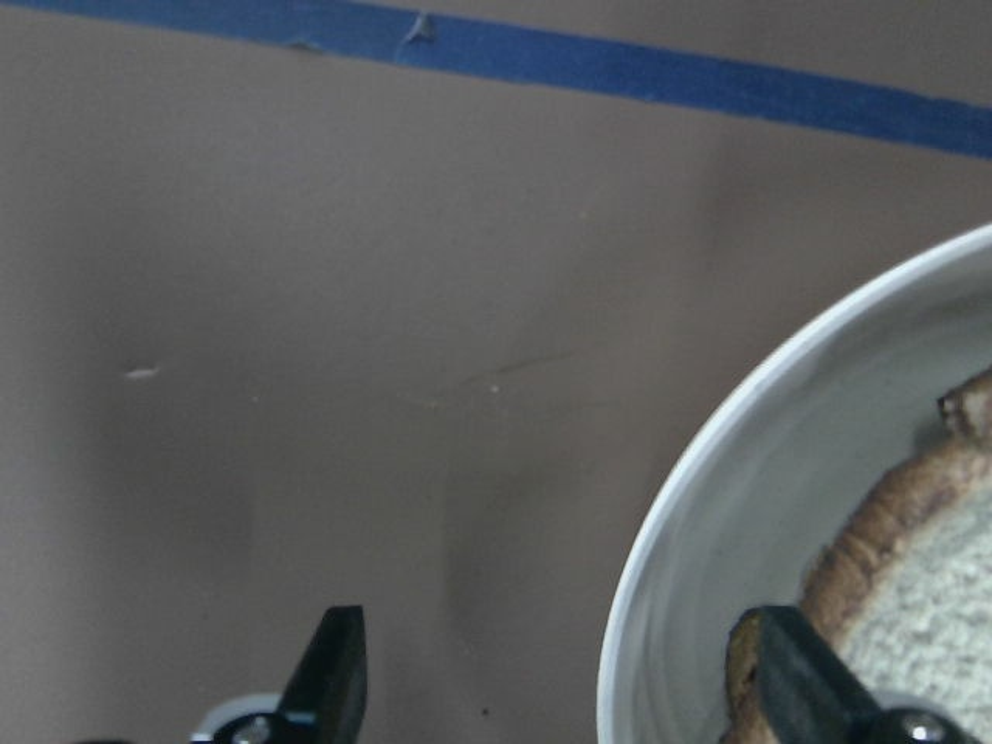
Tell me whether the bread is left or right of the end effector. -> right
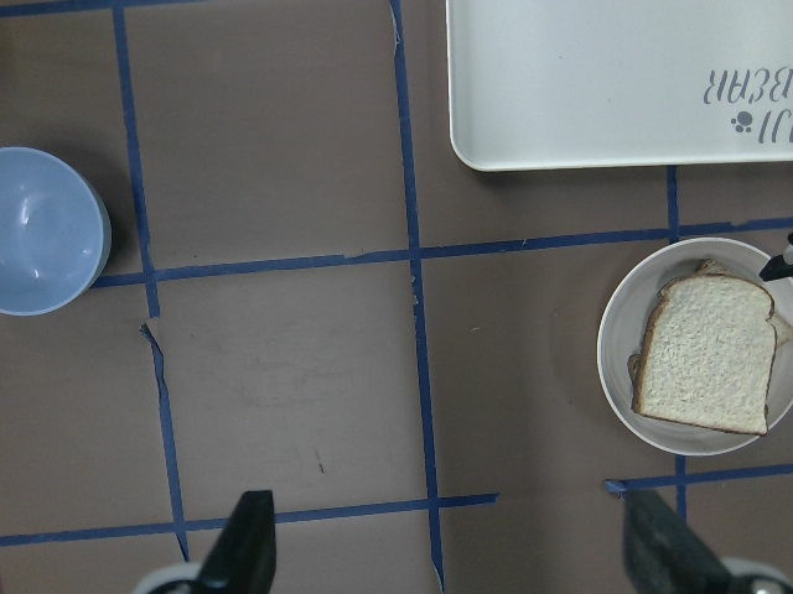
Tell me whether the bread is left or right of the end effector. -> right
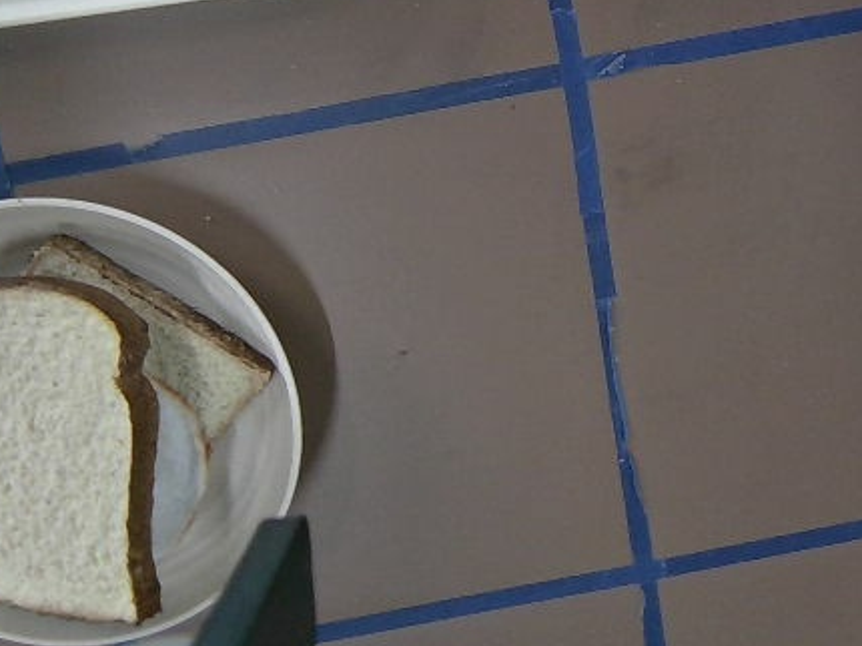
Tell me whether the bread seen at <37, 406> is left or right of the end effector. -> left
